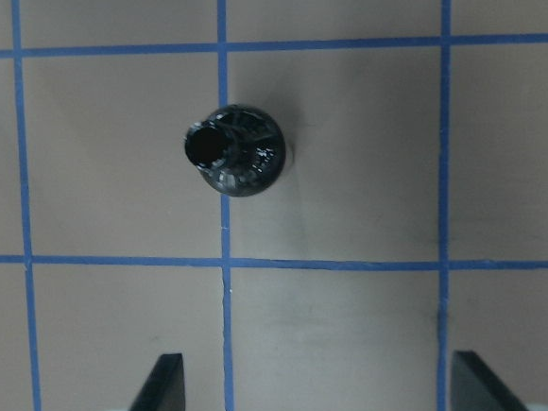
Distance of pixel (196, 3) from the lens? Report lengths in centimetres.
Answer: about 47.8 cm
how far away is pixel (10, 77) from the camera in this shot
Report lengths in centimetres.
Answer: about 50.6 cm
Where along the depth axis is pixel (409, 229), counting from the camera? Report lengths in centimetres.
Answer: about 47.6 cm
